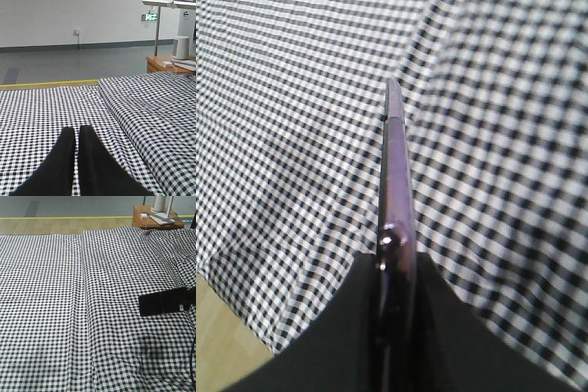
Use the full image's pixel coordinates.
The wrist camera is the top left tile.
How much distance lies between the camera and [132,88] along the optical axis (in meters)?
1.321

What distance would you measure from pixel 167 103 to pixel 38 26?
3.769m

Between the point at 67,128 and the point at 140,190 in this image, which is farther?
the point at 67,128

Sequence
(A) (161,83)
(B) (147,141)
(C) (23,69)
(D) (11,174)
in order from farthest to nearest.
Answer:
(C) (23,69) → (A) (161,83) → (B) (147,141) → (D) (11,174)

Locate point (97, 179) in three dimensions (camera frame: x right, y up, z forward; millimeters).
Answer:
(0, -24, 76)

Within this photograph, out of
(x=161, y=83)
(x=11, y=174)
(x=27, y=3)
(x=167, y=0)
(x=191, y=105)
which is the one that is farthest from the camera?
(x=27, y=3)

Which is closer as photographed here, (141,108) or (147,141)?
(147,141)

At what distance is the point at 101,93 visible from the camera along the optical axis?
54.69 inches

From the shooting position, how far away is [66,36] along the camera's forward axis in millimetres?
4577

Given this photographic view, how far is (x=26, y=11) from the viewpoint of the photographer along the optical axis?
426.1 cm

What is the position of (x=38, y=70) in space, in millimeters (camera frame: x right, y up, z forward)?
(-836, 383, 3494)

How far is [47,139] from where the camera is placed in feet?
3.254

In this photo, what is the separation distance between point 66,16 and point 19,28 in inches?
34.01

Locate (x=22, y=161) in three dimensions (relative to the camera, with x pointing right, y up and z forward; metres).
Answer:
(-0.260, -0.216, 0.868)

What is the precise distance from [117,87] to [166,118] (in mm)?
398

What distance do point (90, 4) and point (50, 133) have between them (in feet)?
12.544

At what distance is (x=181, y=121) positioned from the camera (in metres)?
0.977

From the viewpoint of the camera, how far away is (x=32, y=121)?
1122 mm

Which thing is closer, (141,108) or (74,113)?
(141,108)

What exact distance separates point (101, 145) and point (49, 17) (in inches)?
181.03

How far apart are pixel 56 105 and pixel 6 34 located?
11.773 ft

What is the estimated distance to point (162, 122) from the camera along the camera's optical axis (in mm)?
975

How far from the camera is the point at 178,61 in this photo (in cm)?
198.0
